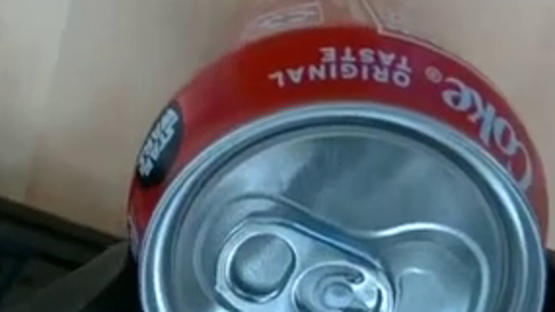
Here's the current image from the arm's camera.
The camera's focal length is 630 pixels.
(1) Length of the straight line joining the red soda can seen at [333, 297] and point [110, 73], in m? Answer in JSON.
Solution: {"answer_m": 0.138}
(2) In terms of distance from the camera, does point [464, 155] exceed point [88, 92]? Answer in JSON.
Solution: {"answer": false}
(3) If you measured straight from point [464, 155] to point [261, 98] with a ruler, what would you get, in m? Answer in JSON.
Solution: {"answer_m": 0.027}
